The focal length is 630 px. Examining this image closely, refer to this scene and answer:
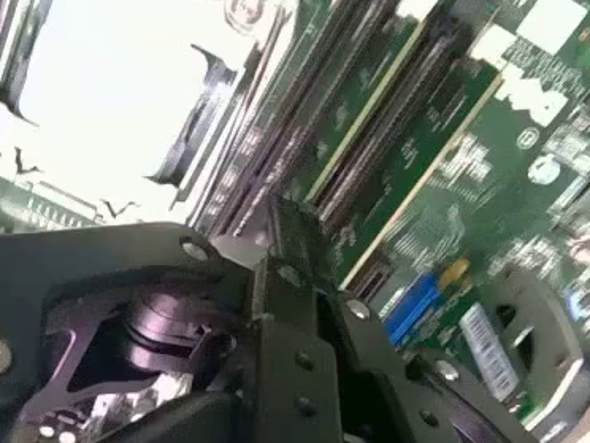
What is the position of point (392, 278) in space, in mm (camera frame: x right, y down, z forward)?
(31, 19, 206)

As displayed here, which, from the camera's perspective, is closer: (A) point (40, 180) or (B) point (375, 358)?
(B) point (375, 358)

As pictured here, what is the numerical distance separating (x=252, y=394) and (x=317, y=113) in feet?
0.367

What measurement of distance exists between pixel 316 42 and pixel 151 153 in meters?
0.055

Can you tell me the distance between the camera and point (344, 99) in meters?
0.178

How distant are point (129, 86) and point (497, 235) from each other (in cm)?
11.8

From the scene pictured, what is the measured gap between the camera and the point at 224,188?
0.620 ft

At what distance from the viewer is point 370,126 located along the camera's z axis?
0.595 ft

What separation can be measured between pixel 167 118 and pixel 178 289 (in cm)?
7.8

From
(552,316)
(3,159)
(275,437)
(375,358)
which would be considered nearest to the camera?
(275,437)

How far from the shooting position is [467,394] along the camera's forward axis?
0.378ft

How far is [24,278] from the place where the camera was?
0.268 feet

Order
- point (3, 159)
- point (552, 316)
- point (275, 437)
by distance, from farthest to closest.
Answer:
1. point (3, 159)
2. point (552, 316)
3. point (275, 437)

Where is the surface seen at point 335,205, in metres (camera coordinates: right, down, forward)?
(0.012, -0.005, 0.193)

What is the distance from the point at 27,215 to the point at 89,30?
64 mm

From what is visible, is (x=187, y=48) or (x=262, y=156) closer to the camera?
(x=187, y=48)

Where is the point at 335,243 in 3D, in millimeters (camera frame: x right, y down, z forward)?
(12, 7, 196)

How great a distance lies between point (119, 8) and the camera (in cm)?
15.9

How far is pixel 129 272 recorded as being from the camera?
9.7 cm

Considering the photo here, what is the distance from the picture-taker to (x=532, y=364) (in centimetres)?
15.0

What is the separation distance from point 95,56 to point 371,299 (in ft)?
0.371

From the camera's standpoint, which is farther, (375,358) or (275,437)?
(375,358)

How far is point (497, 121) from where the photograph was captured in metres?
0.184
